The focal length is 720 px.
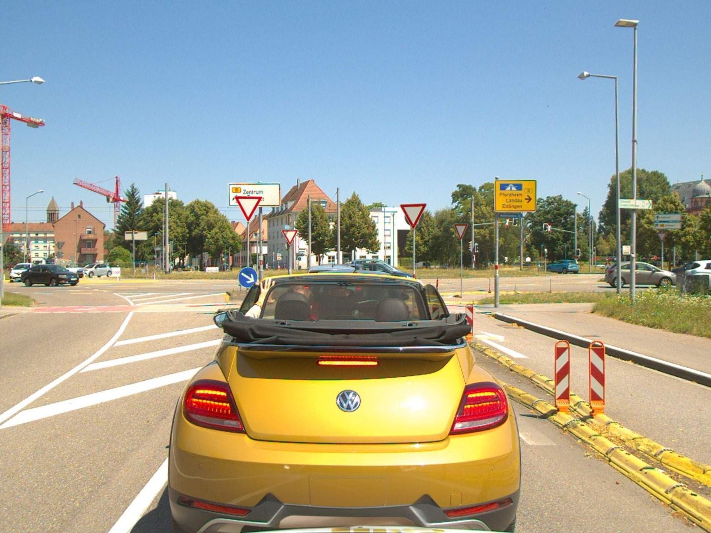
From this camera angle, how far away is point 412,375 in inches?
135

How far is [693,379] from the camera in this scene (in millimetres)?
9936

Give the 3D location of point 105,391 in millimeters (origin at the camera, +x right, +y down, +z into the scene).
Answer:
(-3068, 1466, 8772)

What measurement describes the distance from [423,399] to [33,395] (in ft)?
22.9

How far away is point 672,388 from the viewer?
9.16 meters

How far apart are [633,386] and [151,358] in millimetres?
7433

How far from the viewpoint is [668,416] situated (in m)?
7.48

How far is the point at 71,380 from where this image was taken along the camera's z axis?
32.0 ft

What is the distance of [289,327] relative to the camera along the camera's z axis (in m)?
3.80

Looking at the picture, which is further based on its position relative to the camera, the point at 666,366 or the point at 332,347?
the point at 666,366

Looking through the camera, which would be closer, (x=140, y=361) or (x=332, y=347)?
(x=332, y=347)

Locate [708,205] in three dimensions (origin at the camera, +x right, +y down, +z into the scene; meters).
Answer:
(12.39, -2.04, 25.29)

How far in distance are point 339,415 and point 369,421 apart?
0.47 ft

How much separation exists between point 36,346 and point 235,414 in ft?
40.9

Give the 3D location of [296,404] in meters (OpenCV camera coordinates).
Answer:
(-0.27, 0.60, 3.29)

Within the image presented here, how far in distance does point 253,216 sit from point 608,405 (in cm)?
1479

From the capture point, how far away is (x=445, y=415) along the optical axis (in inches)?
128

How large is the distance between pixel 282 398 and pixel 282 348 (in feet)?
1.12

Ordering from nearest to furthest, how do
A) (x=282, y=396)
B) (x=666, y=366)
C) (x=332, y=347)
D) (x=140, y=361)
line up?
(x=282, y=396)
(x=332, y=347)
(x=666, y=366)
(x=140, y=361)

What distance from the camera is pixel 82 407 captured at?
7.77 meters

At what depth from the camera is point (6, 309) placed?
89.6 ft

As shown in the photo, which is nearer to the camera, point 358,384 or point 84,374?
point 358,384

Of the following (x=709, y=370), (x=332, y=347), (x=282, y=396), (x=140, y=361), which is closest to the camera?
(x=282, y=396)
